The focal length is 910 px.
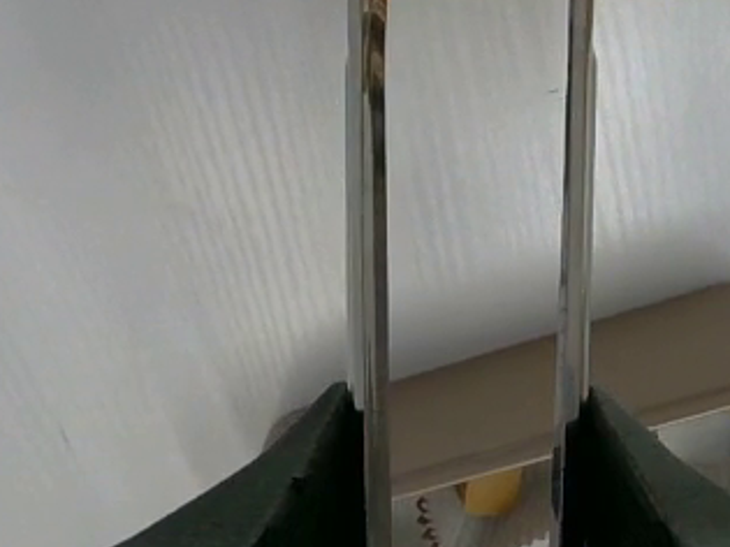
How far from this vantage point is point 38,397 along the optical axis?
0.321 m

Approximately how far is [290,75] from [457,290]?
82 millimetres

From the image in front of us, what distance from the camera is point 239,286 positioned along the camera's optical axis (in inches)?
11.53

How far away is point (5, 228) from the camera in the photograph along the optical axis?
0.966 ft

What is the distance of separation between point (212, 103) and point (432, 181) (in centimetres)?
6.7

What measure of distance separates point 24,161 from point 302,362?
0.337 ft

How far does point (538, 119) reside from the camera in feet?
0.843

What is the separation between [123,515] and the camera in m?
0.340

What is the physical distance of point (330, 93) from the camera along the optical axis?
26.2 cm

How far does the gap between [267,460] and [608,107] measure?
0.178m

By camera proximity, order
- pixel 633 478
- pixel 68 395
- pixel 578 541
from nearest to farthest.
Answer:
pixel 633 478 < pixel 578 541 < pixel 68 395

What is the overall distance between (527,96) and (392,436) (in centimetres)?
10.7

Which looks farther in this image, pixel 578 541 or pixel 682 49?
pixel 682 49

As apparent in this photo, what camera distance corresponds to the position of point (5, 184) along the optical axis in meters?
0.288

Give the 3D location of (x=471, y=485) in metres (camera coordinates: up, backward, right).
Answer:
(-0.068, -0.289, 0.034)

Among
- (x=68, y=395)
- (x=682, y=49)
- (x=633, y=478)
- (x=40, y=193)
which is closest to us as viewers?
(x=633, y=478)

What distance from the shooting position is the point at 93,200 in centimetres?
28.6

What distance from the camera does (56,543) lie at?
350 millimetres

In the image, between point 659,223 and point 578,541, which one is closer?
point 578,541

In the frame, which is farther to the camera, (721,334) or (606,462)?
(721,334)

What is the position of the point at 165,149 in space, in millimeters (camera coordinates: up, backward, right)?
(36, -276, -57)

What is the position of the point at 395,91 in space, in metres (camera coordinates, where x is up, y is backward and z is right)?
(0.051, -0.259, 0.009)

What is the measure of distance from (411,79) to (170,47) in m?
0.067
